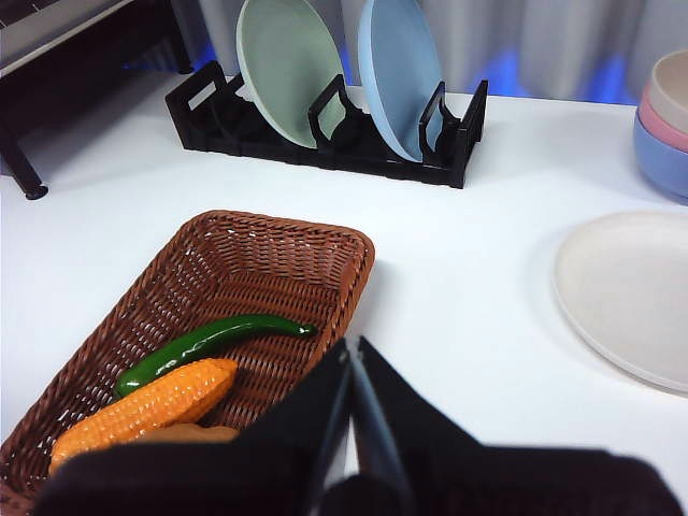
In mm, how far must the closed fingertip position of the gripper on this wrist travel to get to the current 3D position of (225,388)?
265

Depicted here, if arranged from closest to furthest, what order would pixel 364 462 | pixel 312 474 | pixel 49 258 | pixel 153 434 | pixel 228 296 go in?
1. pixel 312 474
2. pixel 364 462
3. pixel 153 434
4. pixel 228 296
5. pixel 49 258

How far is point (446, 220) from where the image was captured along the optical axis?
0.542 m

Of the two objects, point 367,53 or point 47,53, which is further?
point 47,53

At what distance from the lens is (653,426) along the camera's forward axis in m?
0.358

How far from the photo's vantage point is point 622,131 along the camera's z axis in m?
0.631

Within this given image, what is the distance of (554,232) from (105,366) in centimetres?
44.0

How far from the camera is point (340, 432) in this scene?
10.5 centimetres

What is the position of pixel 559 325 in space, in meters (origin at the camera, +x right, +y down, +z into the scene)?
(0.182, 0.061, 0.429)

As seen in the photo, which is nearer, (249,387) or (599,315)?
(249,387)

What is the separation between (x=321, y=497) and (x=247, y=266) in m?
0.421

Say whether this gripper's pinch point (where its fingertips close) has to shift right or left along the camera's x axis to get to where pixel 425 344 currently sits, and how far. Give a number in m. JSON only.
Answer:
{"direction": "right", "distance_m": 0.064}

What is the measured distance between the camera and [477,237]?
20.43 inches

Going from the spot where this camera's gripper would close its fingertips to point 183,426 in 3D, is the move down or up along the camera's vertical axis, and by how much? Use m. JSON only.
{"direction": "down", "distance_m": 0.090}

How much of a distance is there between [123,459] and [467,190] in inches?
21.86

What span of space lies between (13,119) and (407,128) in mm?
477

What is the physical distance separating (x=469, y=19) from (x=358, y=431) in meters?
0.683

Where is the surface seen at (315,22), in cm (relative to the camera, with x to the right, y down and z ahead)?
(-4.9, -31.2, 64.8)

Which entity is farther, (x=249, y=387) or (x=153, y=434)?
(x=249, y=387)

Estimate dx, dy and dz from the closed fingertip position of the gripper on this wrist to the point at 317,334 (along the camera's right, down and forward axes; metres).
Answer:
(-0.031, 0.044, 0.296)

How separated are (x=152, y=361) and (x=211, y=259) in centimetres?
13.0

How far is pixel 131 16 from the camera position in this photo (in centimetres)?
75.1

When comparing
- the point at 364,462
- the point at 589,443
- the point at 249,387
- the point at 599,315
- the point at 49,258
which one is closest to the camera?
the point at 364,462

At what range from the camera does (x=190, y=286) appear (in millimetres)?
462

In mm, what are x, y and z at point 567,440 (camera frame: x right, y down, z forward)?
(158, 135, 358)

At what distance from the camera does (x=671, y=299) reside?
0.429 m

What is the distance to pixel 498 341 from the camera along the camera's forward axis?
0.424 m
